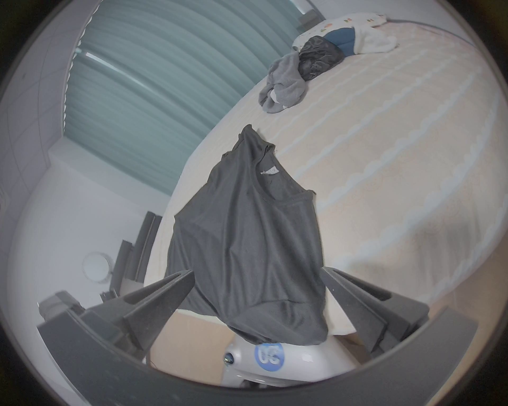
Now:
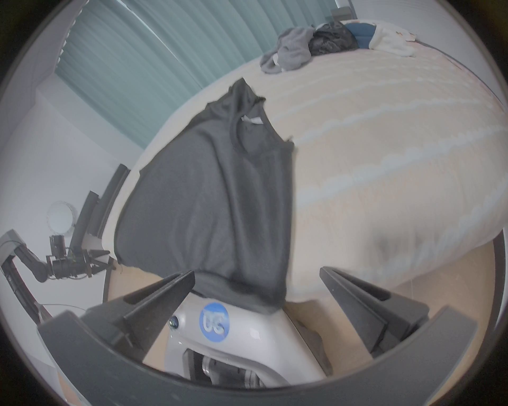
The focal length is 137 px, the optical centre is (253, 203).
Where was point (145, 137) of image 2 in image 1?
[166, 182]
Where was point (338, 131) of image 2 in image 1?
[357, 180]
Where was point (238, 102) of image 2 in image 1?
[251, 150]
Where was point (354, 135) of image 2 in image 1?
[372, 182]
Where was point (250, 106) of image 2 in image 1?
[263, 153]
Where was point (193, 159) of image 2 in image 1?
[226, 217]
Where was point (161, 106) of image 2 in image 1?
[174, 153]
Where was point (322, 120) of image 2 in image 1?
[339, 168]
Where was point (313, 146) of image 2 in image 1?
[337, 202]
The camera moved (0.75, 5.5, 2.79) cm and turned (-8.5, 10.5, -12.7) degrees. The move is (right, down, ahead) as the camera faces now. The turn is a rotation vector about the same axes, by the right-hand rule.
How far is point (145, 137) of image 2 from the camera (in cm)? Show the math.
Same point in image 1: (166, 182)
Lens distortion: too large to triangulate
Depth by eye ≈ 178.4 cm
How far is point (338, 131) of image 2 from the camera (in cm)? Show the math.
Same point in image 1: (357, 180)
Lens distortion: too large to triangulate
Depth by eye ≈ 12.4 cm
